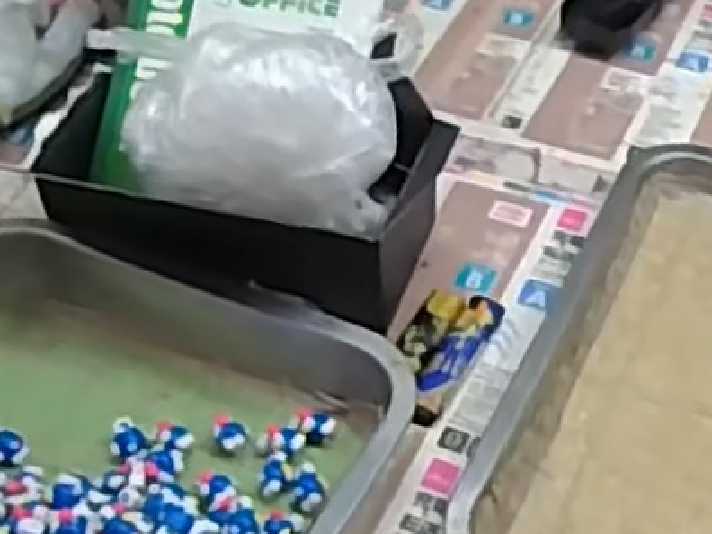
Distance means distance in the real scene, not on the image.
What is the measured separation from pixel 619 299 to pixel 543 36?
253mm

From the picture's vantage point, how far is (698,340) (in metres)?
0.58

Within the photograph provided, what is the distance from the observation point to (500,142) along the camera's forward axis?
714 mm

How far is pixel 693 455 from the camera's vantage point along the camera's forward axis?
53.1 cm

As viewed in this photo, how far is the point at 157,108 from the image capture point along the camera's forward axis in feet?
1.89

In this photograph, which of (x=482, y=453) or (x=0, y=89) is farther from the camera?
(x=0, y=89)

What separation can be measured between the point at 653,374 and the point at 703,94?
25.0 cm

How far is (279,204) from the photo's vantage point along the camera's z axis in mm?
560

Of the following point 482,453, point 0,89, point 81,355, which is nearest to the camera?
point 482,453

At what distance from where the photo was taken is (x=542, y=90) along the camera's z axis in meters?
0.75

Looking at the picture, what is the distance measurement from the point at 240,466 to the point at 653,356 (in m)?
0.21

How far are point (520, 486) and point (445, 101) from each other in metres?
0.30

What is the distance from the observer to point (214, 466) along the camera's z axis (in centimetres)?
54.4

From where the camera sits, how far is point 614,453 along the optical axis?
53.6cm

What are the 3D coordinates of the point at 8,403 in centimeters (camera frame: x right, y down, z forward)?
(-17.4, 6.9, 60.1)

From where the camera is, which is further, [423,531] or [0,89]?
[0,89]

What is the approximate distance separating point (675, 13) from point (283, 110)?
1.264ft

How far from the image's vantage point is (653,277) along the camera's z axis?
61.6cm

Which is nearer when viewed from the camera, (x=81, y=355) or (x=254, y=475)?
(x=254, y=475)

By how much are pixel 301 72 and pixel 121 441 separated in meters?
0.19

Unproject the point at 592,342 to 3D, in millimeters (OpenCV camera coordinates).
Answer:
(119, 38, 584)

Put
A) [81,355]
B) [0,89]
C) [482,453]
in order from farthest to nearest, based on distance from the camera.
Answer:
[0,89], [81,355], [482,453]

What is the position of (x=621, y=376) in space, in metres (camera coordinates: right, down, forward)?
(0.131, 0.054, 0.570)
